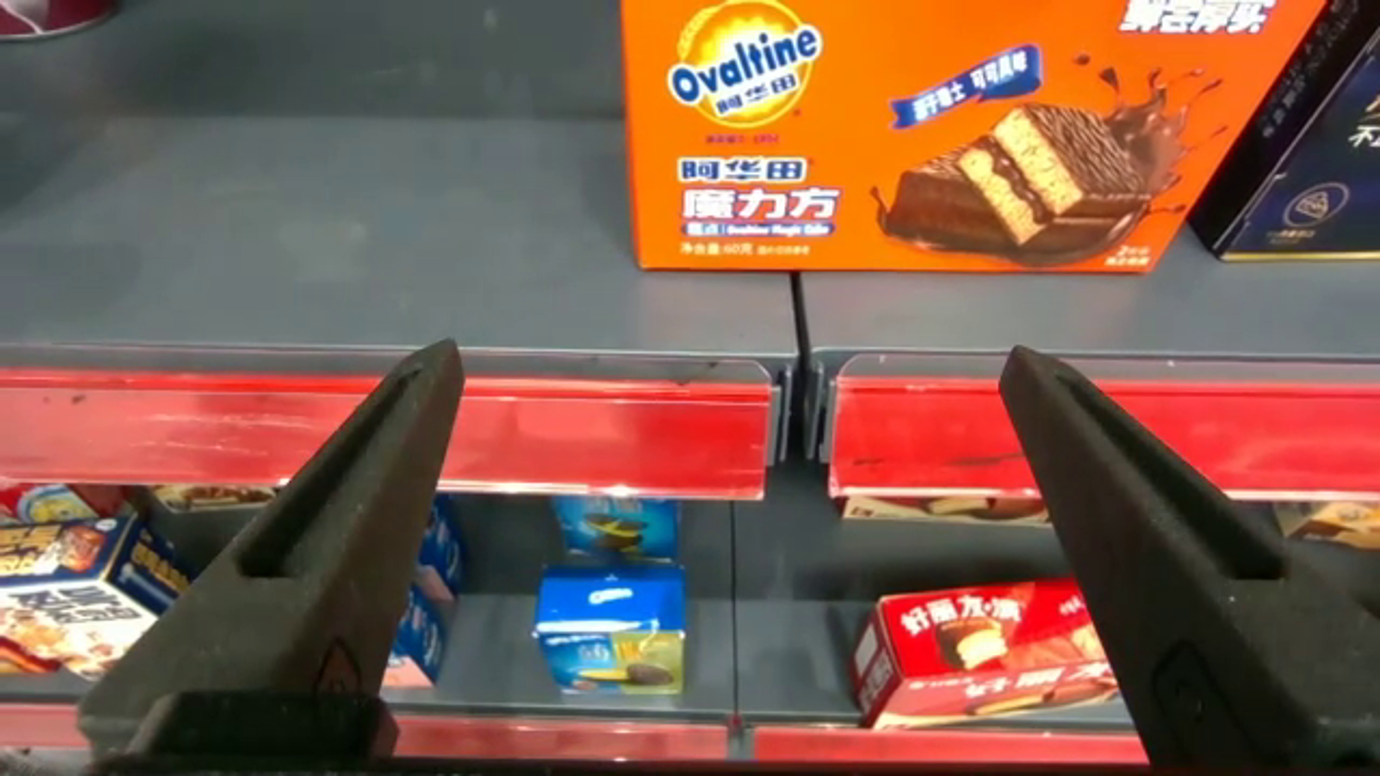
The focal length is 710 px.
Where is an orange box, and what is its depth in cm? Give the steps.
Position in the image: (995, 136)
Endpoints: (630, 135), (1236, 135)
Size in the image = 1236 − 630 = 606 px
Actual size ≈ 16.9 cm
Distance from the camera = focal length × actual size / size in the image = 710 × 16.9 / 606 = 19.8 cm
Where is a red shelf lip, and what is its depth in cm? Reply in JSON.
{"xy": [619, 438], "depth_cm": 21.7}
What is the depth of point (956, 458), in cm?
22.2
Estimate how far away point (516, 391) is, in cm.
21.0
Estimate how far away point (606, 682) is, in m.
0.518
